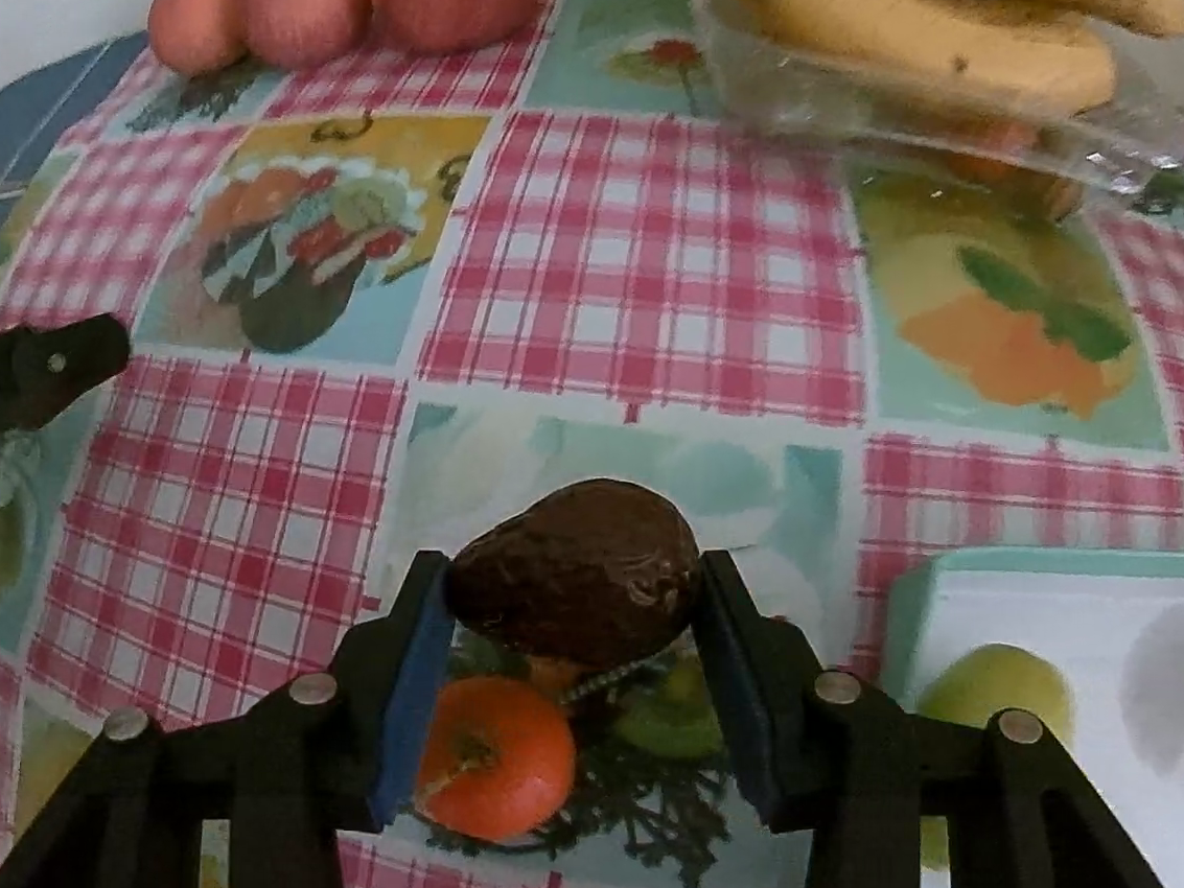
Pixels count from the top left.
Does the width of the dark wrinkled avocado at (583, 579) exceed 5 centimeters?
no

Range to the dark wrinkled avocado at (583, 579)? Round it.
about 10 centimeters

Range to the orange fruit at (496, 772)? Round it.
about 11 centimeters

